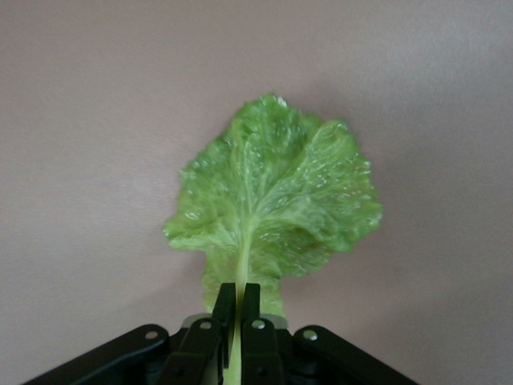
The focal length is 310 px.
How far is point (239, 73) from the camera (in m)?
0.201
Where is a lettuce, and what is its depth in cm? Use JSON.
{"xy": [276, 196], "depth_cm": 19.6}
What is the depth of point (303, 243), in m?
0.207
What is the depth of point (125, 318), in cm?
22.0
